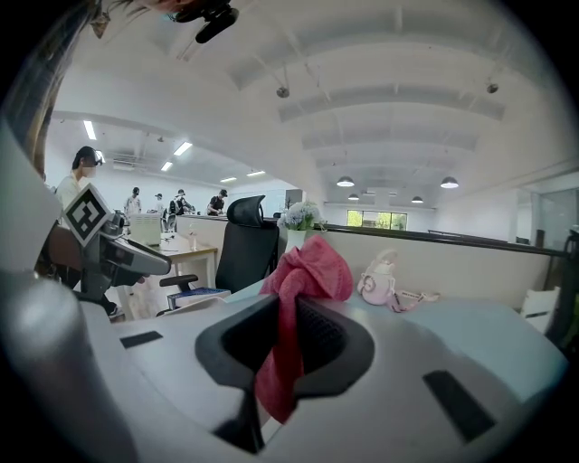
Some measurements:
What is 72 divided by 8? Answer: 72 divided by 8 is 9.
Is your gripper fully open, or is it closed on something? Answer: My gripper is closed on a reddish-pink cloth.
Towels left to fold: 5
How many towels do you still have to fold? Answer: There are 5 towels left to fold.
Along the viewing direction, how far away is the red cloth @ (305, 261) in centimeters? Answer: About 11 cm from the camera.
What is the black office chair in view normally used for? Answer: It is normally used for sitting on, usually at a desk.
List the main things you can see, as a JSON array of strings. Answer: ["cloth", "office chair", "flowers", "pink bag", "table", "desk", "people", "ceiling lights"]
